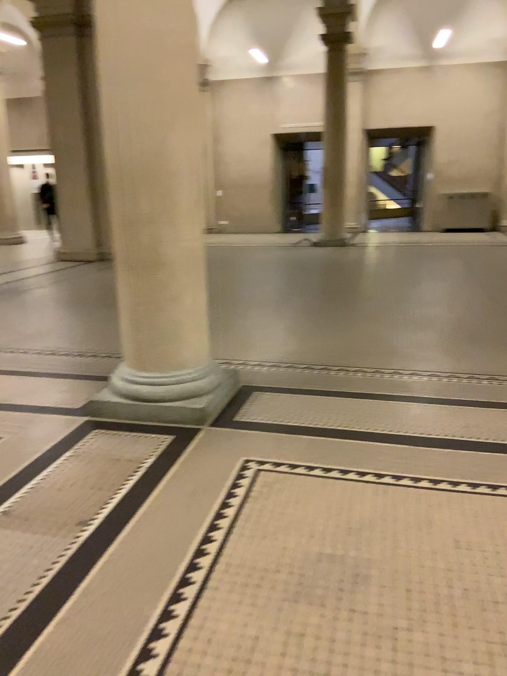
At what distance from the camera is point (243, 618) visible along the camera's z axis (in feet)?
5.78

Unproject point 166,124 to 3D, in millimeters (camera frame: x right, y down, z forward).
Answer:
(-448, -1074, 2924)

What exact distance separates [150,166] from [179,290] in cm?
69

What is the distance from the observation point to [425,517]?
89.0 inches

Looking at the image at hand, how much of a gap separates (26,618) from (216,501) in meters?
0.88

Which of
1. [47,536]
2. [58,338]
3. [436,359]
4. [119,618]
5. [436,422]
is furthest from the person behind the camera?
[58,338]

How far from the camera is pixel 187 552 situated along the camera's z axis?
6.84 feet

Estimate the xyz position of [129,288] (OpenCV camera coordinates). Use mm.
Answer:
(-696, -242, 3182)

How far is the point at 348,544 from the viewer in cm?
211

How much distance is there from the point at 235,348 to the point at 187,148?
1970 mm

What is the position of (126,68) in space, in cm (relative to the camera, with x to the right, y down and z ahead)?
(-65, -136, 291)

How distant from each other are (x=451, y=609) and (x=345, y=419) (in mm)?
1498

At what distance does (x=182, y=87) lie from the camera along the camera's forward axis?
9.53 ft

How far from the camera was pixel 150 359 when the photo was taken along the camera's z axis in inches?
127

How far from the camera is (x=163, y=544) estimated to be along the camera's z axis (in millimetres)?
2133

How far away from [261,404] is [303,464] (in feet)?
2.66

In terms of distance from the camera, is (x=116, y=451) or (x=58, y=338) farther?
(x=58, y=338)

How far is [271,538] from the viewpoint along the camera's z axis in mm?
2158

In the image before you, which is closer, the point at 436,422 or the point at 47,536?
the point at 47,536

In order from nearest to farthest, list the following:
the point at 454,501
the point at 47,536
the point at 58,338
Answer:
1. the point at 47,536
2. the point at 454,501
3. the point at 58,338

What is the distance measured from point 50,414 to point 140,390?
0.60 m

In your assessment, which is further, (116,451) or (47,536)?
(116,451)

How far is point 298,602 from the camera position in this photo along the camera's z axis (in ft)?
5.98
